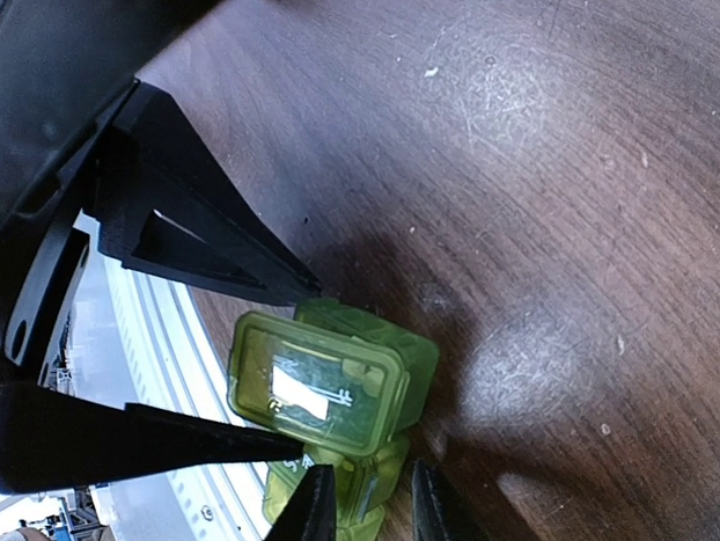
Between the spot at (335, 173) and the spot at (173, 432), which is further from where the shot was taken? spot at (335, 173)
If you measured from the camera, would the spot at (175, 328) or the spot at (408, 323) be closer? spot at (408, 323)
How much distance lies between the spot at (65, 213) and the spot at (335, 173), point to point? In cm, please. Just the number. 8.6
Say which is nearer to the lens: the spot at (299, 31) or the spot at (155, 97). spot at (155, 97)
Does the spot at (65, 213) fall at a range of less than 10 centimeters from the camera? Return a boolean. true
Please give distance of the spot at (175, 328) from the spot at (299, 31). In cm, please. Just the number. 17.3
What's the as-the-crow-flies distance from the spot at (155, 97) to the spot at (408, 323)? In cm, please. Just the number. 9.0
